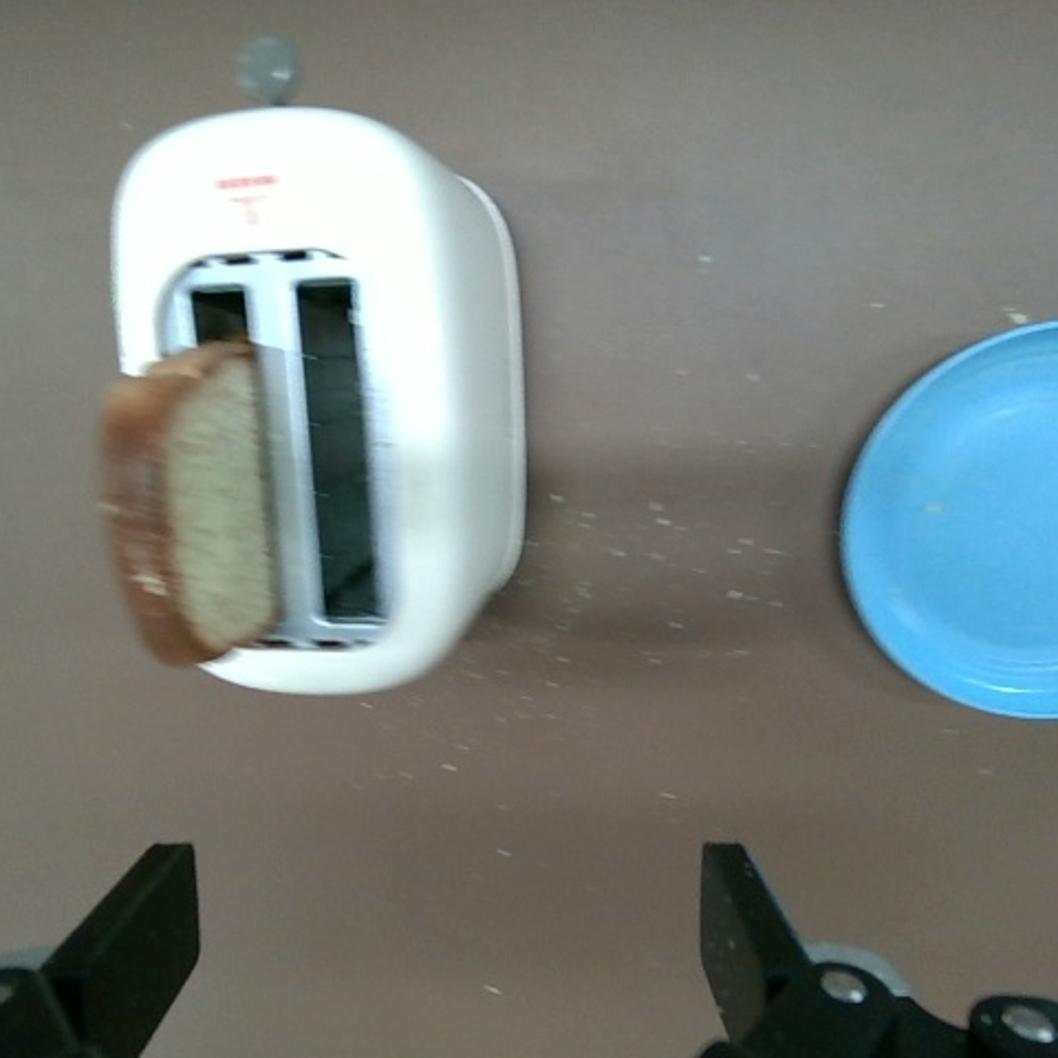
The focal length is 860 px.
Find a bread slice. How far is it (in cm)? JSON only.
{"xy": [181, 428], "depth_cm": 26.4}
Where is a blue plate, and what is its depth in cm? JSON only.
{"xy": [1023, 512], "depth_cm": 42.8}
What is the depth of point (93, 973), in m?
0.114
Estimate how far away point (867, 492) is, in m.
0.427
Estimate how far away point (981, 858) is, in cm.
48.0
